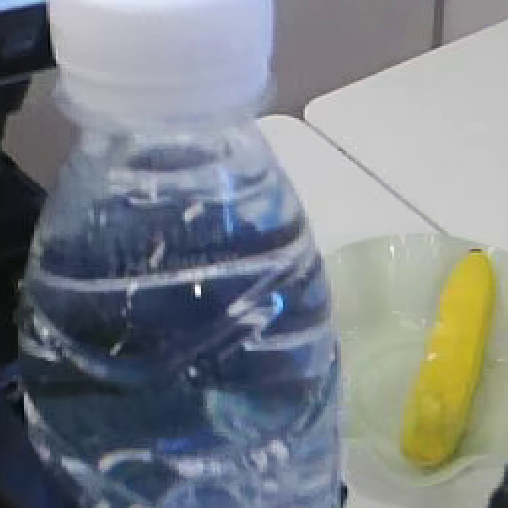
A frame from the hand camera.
Q1. What's the minimum gripper opening that fits around the yellow banana?
A1. 38 millimeters

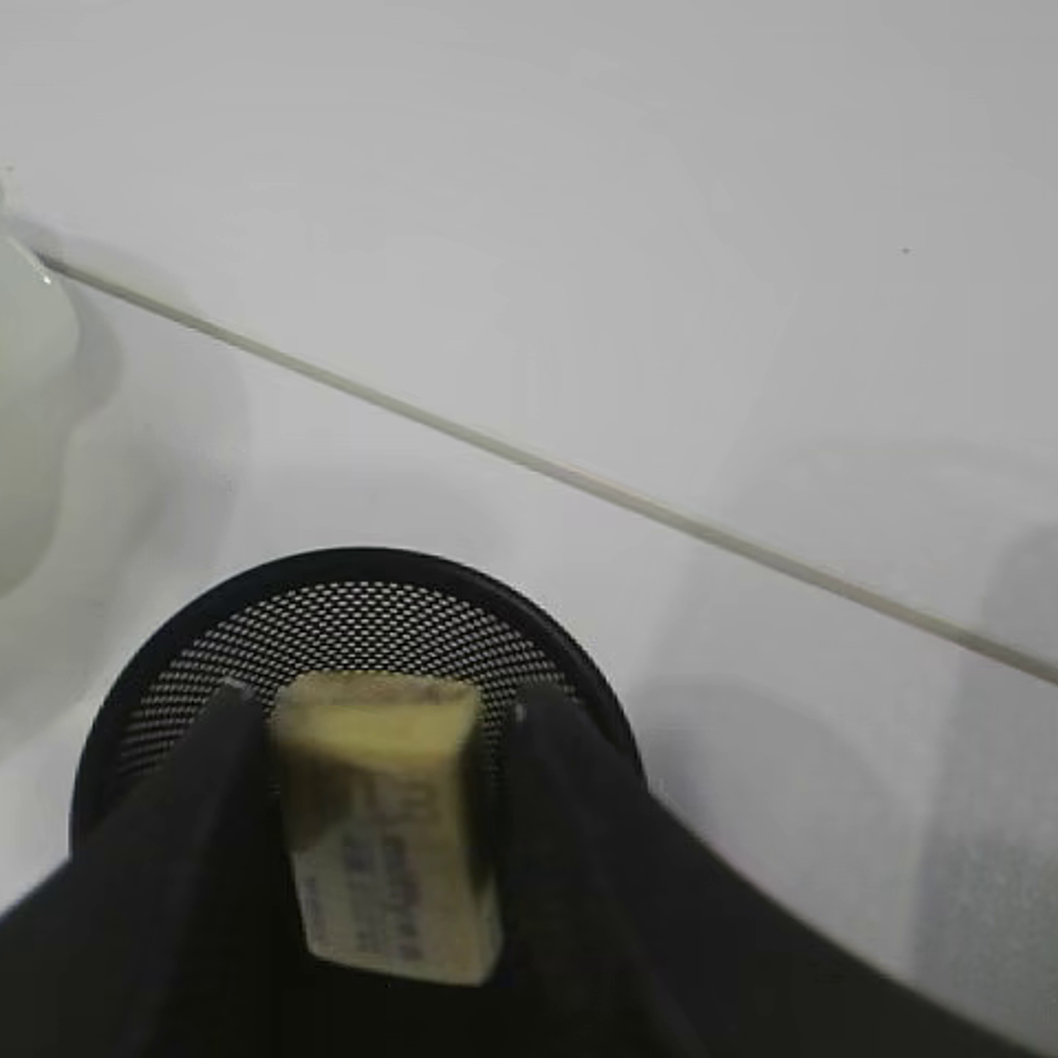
Q2. What's the minimum gripper opening that fits around the yellowish eraser?
A2. 20 millimeters

